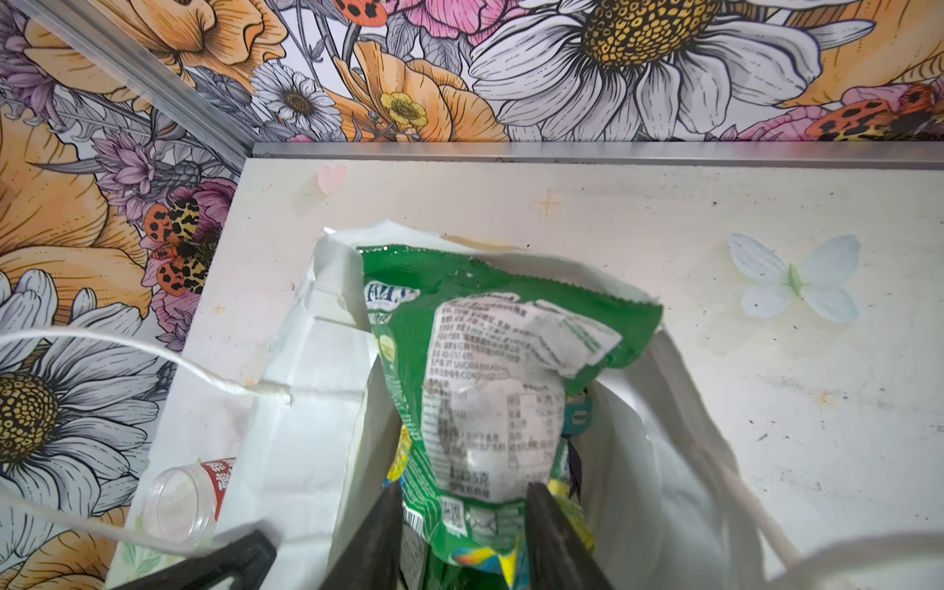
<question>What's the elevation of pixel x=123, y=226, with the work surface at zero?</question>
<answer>It's 0.091 m up.</answer>
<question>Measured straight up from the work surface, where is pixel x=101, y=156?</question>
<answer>It's 0.138 m up.</answer>
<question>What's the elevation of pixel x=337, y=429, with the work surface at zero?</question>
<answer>It's 0.231 m up.</answer>
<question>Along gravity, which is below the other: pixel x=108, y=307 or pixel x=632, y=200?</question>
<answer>It's pixel x=632, y=200.</answer>
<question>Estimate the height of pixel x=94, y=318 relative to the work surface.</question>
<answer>Its height is 0.085 m.</answer>
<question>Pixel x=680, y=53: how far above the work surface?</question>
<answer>It's 0.093 m up.</answer>
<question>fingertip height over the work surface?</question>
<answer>I'd estimate 0.279 m.</answer>
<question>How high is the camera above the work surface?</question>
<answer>The camera is at 0.378 m.</answer>
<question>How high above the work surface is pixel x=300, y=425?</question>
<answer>It's 0.245 m up.</answer>
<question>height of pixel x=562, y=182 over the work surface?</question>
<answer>It's 0.000 m up.</answer>
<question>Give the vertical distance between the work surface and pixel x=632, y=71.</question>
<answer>It's 0.078 m up.</answer>
